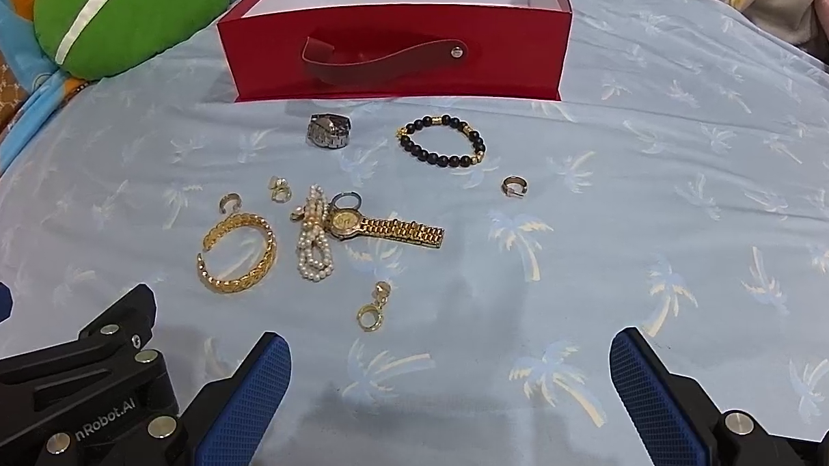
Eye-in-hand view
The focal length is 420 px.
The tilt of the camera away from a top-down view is 41 deg.
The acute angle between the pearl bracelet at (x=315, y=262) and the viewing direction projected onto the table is 12 deg.
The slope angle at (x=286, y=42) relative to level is 88 deg.
